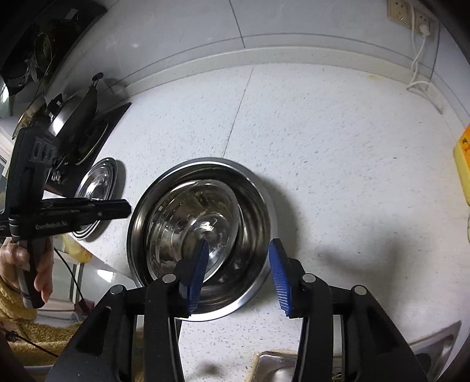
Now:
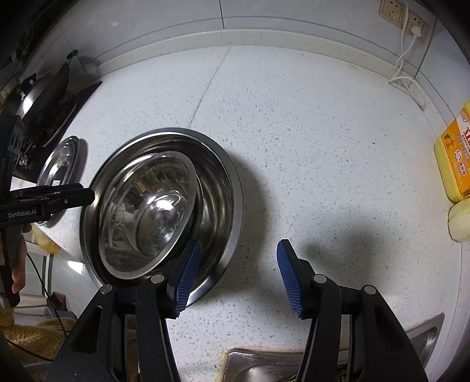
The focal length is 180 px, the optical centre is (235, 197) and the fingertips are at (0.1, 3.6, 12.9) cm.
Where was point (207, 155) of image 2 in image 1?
[244, 182]
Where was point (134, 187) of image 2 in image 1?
[179, 211]
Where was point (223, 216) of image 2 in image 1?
[260, 237]
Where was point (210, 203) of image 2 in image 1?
[249, 225]
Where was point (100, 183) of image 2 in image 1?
[145, 205]
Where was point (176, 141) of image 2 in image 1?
[214, 169]
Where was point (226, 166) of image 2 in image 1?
[261, 191]
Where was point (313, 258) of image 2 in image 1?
[338, 271]
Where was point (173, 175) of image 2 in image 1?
[215, 201]
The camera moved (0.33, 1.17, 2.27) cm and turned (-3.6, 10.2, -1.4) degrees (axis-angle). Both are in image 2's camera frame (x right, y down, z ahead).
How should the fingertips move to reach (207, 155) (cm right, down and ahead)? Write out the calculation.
Match in image 1: (244, 182)
Lens distortion: too large to triangulate
Depth by eye: about 14.5 cm
Right of the camera = (x - centre x) * depth / focal length = (207 - 235) * 14.5 / 180 = -2.3 cm
Down from the camera = (y - centre y) * depth / focal length = (155 - 197) * 14.5 / 180 = -3.4 cm
From the fingertips = (right, down, depth) - fingertips = (-2.3, -3.4, 14.5) - (0.1, 3.6, 12.9) = (-2.4, -7.0, 1.6) cm
Is that point where the fingertips would close? no
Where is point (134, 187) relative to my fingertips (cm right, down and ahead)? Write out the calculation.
Match in image 1: (179, 211)
Lens distortion: too large to triangulate
Depth by eye: about 15.6 cm
Right of the camera: about -9.9 cm
Down from the camera: about -1.0 cm
From the fingertips = (right, down, depth) - fingertips = (-9.9, -1.0, 15.6) - (0.1, 3.6, 12.9) = (-10.0, -4.6, 2.7) cm
Is that point where the fingertips would close? no
